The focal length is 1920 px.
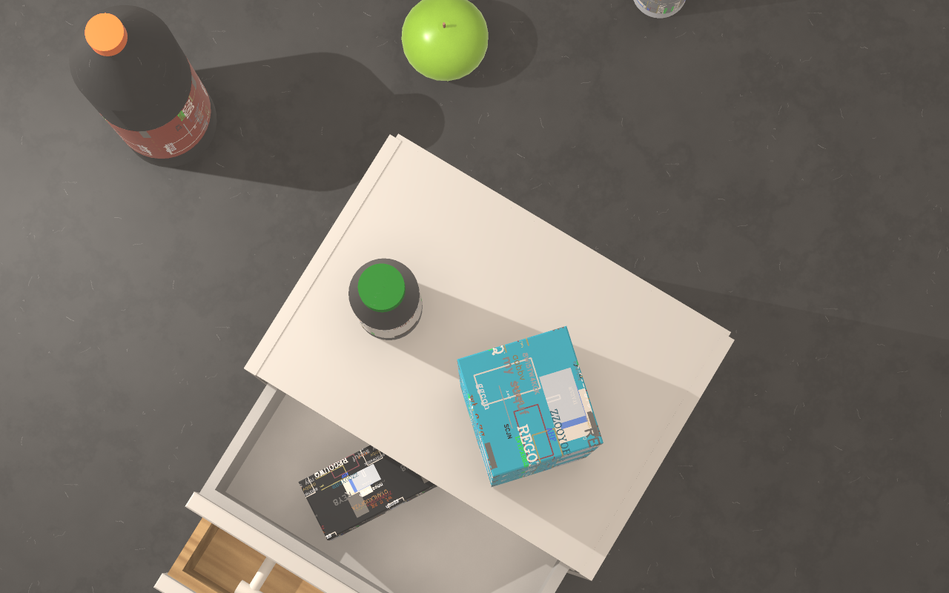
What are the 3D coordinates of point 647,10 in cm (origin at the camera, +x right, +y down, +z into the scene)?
(16.1, -26.6, 178.0)

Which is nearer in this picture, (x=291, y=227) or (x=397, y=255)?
(x=397, y=255)

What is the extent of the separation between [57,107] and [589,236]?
509 millimetres

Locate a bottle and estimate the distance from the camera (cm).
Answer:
[385, 299], 122.4 cm

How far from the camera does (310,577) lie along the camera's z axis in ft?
4.33

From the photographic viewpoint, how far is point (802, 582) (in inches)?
67.93

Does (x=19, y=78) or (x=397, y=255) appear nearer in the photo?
(x=397, y=255)

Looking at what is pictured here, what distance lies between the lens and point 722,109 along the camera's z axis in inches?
70.15

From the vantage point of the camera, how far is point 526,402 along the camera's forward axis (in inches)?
44.10

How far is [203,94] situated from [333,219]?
0.557ft

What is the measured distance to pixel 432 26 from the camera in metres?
1.72

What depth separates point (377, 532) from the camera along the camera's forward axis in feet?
4.56

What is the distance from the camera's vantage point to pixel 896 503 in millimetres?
1734

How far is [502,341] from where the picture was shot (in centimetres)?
132.8

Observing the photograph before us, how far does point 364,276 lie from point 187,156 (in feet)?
1.88

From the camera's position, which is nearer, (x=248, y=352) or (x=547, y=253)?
(x=547, y=253)

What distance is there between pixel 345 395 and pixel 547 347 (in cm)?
24.2

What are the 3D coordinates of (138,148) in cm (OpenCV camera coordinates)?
(-30.0, -13.2, 170.7)
